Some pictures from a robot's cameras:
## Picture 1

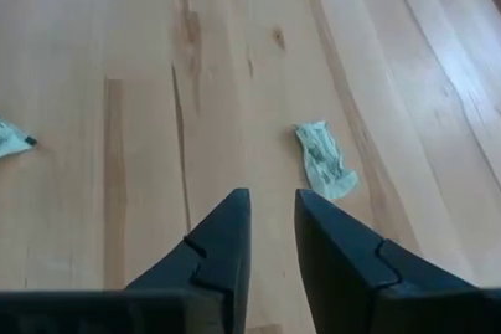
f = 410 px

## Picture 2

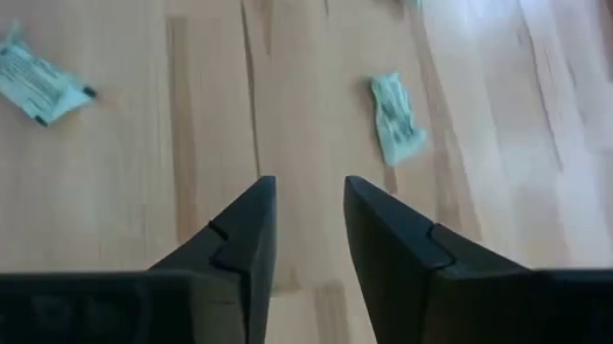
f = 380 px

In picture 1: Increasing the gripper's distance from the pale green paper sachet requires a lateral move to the left.
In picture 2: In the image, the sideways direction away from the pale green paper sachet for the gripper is right.
